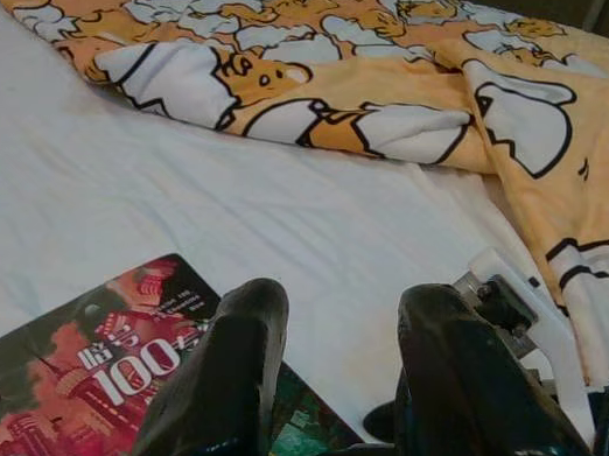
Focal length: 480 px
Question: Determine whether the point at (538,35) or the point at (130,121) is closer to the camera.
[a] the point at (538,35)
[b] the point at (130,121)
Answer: [b]

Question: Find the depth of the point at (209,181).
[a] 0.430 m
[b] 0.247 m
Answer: [a]

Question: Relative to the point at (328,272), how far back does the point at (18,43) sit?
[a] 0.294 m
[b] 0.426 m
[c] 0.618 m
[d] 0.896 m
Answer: [a]

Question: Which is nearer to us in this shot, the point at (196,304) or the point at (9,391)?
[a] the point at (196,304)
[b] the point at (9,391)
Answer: [b]

